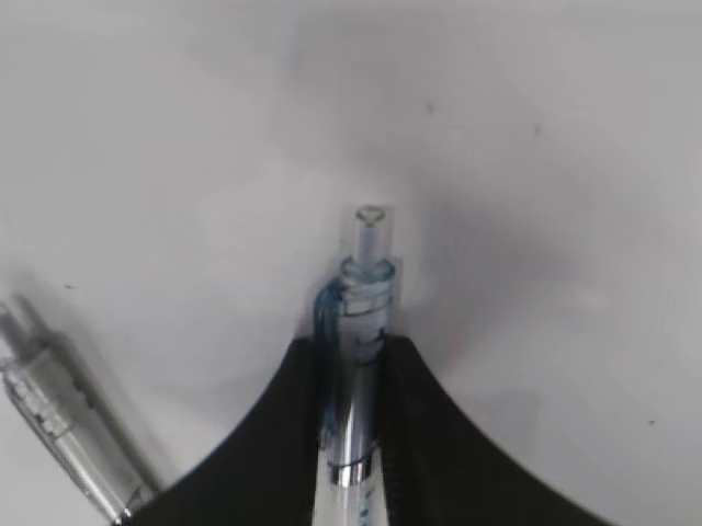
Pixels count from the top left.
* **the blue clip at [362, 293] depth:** 4.0 inches
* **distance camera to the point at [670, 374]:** 4.6 inches
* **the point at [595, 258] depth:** 4.1 inches
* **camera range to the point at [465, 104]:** 3.7 inches
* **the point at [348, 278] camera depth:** 4.1 inches
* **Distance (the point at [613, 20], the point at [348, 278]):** 2.5 inches
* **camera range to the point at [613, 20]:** 3.4 inches
